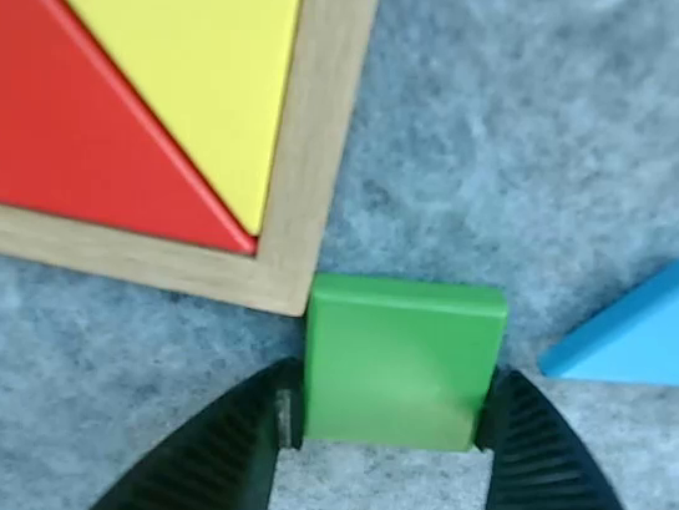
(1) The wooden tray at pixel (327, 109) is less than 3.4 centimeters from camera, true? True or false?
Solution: False
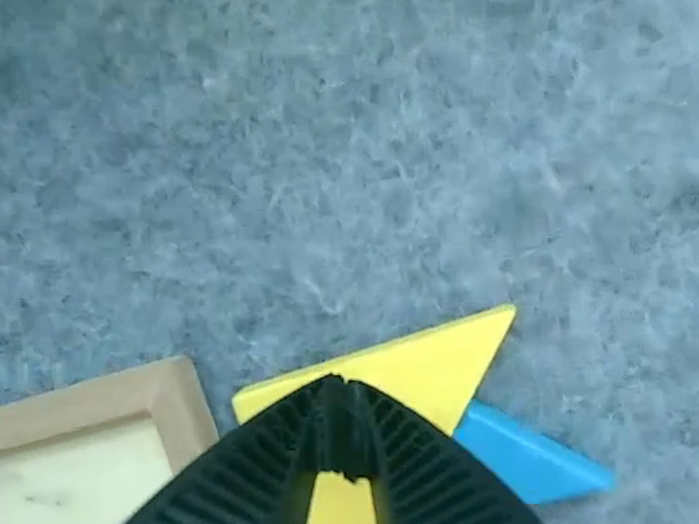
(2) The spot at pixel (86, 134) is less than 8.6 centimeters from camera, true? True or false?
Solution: False
